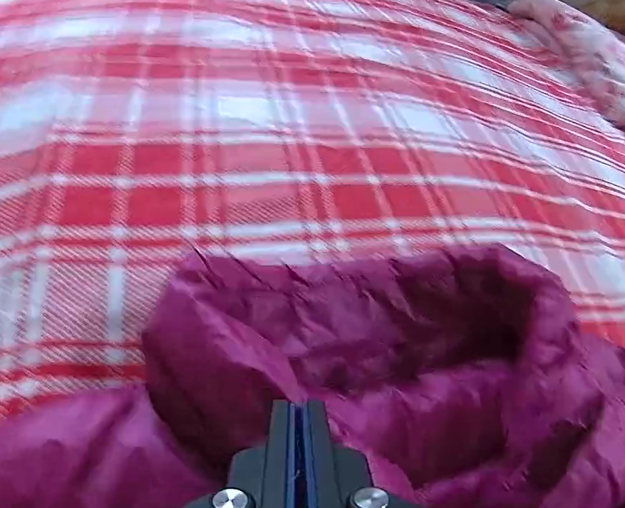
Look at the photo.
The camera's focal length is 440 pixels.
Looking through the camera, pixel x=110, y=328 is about 7.8 inches away.
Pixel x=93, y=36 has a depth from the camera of 15.1 inches.
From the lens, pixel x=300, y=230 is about 10.7 inches away.
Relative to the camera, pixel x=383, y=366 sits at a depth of 8.1 inches.
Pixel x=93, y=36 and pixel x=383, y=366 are 16.9 inches apart.
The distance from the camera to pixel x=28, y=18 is 15.5 inches.
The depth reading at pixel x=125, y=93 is 12.7 inches.
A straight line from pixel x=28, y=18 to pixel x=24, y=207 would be 13.8 inches long.
